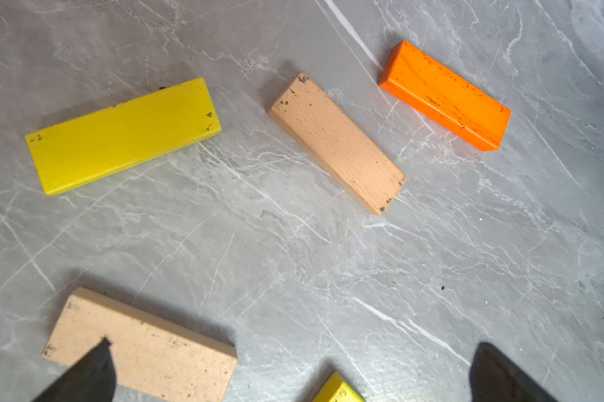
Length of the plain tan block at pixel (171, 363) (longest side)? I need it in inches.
3.5 inches.
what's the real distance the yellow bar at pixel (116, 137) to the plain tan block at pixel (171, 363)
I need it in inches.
4.3 inches.
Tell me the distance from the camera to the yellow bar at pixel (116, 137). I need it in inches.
7.3 inches.
